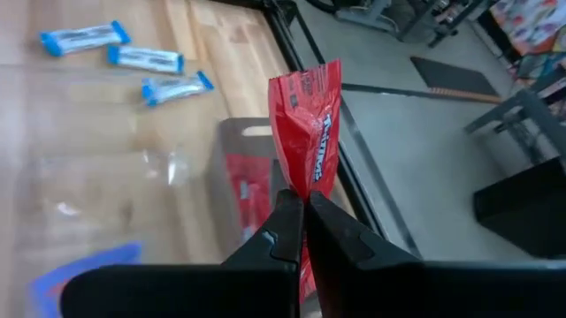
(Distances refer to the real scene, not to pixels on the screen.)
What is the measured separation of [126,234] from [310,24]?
2.35 meters

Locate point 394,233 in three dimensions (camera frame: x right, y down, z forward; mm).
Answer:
(626, 420, 1583)

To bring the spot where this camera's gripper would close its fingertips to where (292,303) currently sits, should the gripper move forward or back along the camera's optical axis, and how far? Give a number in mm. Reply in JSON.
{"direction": "back", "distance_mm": 74}

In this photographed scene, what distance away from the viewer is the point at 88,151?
28.9cm

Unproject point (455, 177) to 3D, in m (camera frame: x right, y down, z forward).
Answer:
(1.285, 0.151, 2.106)

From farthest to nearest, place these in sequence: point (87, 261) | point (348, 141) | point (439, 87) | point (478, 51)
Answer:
point (478, 51), point (439, 87), point (348, 141), point (87, 261)

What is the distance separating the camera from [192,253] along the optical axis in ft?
0.93

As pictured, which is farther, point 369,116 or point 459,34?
point 459,34

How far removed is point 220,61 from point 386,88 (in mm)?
2121

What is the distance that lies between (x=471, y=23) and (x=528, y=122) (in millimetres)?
2424

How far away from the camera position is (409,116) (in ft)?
7.37

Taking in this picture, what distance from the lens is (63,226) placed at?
0.25m

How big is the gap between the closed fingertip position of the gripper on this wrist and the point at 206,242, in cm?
21.6

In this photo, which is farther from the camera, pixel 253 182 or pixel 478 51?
pixel 478 51

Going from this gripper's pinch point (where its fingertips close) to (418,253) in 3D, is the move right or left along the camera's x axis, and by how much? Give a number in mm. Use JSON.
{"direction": "right", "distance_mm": 751}

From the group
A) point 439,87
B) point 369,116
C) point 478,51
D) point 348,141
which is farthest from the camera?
point 478,51

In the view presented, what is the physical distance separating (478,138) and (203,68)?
2.89 m

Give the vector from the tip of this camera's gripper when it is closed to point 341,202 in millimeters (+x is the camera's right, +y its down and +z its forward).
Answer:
(72, 43, 285)

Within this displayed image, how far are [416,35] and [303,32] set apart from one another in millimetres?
1515

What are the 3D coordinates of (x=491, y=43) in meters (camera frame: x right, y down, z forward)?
(2.862, -1.554, 3.882)

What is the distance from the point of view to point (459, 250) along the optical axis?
1.75 metres

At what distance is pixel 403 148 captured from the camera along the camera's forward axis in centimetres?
200.2

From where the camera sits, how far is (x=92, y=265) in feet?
0.74

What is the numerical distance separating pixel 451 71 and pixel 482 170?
4.220 ft

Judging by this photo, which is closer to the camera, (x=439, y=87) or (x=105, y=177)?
(x=105, y=177)

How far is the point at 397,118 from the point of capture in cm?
215.4

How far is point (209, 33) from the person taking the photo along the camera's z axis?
1.504 feet
